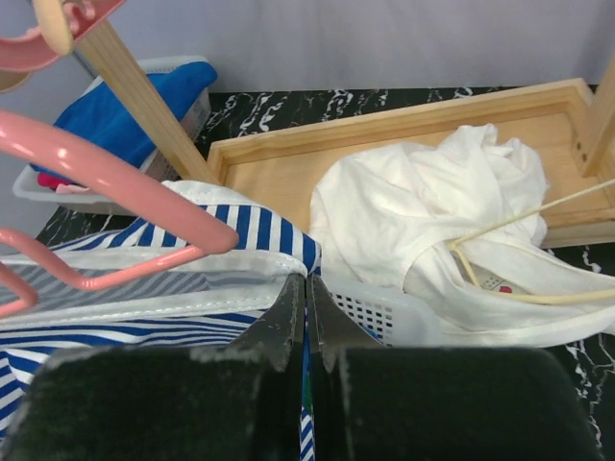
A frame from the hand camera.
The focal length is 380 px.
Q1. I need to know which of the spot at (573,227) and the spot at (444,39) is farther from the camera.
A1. It's the spot at (444,39).

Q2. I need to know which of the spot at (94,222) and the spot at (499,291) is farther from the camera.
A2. It's the spot at (94,222).

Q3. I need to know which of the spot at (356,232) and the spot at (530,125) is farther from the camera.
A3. It's the spot at (530,125).

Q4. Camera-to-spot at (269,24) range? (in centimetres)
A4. It's about 63.8 cm away.

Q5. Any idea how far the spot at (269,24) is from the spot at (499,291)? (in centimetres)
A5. Roughly 55.5 cm.

